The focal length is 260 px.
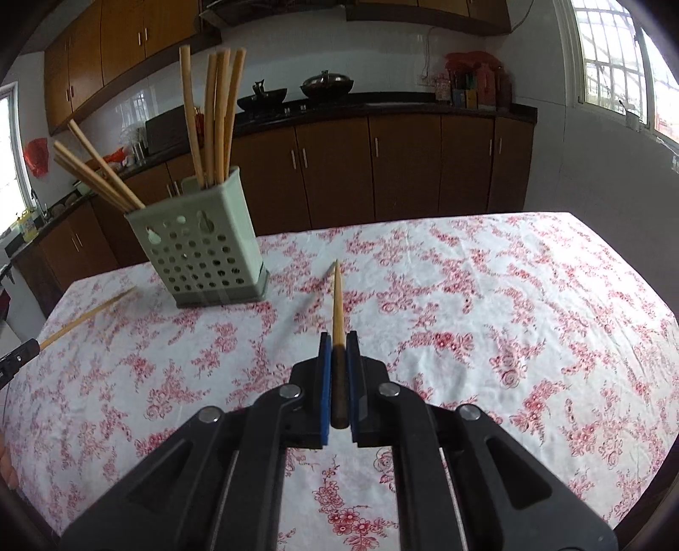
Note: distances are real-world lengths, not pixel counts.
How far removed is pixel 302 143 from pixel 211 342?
1.220 metres

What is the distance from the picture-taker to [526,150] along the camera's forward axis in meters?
1.261

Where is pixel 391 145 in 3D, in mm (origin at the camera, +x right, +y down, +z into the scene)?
(284, -704, 1251)

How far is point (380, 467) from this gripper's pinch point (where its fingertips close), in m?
0.100

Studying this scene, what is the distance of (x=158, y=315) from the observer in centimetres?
28.7

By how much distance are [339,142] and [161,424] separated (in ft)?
4.431

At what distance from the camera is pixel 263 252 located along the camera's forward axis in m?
0.372

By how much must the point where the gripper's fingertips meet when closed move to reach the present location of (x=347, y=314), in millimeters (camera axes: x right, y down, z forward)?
(8, 2, 134)

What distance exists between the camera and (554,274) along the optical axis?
0.269 metres

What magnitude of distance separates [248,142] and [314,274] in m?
1.167

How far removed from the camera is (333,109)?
116.4 cm

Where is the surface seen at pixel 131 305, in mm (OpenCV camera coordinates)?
(-318, 44, 307)

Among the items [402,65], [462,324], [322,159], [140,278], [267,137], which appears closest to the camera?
[462,324]

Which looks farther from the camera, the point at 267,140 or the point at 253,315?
the point at 267,140

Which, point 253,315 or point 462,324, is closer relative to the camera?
point 462,324

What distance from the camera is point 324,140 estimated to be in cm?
121.0

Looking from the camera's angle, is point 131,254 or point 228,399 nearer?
point 228,399

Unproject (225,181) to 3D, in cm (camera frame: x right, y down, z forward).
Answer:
(-9.9, -8.4, 20.5)

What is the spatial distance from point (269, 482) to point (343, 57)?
2014 millimetres

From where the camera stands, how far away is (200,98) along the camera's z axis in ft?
4.448

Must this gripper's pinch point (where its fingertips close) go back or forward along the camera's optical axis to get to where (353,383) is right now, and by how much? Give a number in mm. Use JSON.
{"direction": "back", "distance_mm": 45}

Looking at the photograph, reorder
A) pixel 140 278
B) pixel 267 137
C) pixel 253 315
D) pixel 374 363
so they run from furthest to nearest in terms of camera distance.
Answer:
pixel 267 137 > pixel 140 278 > pixel 253 315 > pixel 374 363

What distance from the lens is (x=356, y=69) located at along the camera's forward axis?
138.6 centimetres

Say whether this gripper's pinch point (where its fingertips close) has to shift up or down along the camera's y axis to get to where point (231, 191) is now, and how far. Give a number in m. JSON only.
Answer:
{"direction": "up", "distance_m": 0.116}

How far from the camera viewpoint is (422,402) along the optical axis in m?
0.072

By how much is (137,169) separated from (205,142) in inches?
61.24

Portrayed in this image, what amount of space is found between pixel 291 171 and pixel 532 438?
1406mm
